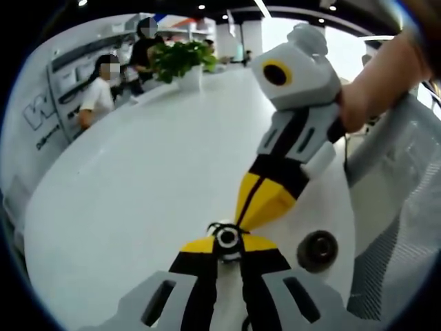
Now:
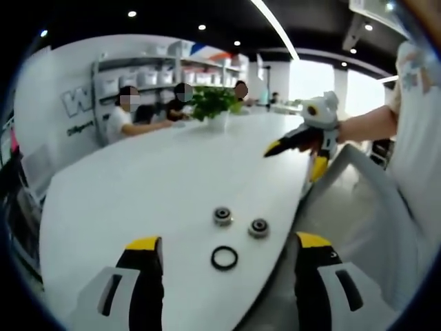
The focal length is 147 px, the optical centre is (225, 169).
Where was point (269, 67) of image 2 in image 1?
[241, 24]
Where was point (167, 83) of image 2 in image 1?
[129, 59]
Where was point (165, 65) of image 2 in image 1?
[124, 42]
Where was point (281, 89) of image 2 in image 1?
[254, 48]
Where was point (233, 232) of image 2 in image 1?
hidden
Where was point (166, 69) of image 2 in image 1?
[126, 45]
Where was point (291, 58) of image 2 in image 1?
[263, 16]
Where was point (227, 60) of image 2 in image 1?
[192, 24]
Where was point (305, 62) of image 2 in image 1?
[278, 19]
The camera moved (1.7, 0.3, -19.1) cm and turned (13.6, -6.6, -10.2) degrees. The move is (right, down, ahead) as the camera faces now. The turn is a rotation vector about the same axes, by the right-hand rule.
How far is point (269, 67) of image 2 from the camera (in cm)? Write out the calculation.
Same point in image 1: (241, 24)
Lens distortion: too large to triangulate
Estimated depth ~ 168.6 cm
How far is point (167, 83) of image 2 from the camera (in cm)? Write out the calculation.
Same point in image 1: (129, 59)
Lens distortion: too large to triangulate
Estimated depth ~ 198.1 cm
